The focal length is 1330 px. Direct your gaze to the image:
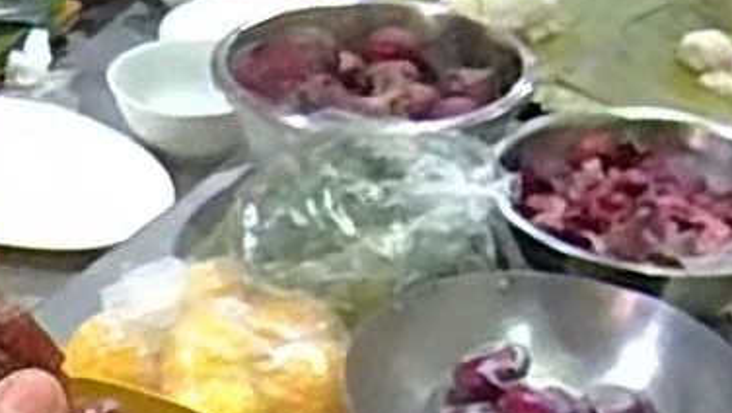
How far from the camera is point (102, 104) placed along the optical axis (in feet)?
4.67

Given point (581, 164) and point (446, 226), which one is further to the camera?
point (581, 164)

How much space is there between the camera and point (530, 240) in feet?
3.36

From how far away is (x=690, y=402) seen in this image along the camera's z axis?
884 millimetres

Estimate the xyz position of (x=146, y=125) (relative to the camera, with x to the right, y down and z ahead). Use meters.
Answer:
(-0.217, -0.080, 1.317)

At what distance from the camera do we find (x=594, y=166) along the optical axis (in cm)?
112.6

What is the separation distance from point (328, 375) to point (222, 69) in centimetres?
38.1

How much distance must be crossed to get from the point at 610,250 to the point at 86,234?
0.46 meters

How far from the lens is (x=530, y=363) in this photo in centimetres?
90.4

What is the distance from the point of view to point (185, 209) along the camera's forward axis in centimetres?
119.7

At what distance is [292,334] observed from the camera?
911 millimetres

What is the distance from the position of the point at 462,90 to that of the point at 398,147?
22.0cm

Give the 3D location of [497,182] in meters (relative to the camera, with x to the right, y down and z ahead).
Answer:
(0.094, -0.017, 0.976)

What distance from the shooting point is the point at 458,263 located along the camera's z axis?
3.166 feet

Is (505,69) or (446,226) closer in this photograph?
(446,226)

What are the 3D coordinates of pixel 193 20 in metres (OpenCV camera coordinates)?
(-0.199, -0.214, 1.542)

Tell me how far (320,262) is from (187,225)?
26.3 centimetres

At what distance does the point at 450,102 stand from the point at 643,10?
0.43 metres

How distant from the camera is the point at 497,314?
3.112 feet

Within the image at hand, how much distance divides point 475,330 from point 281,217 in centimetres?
16.2
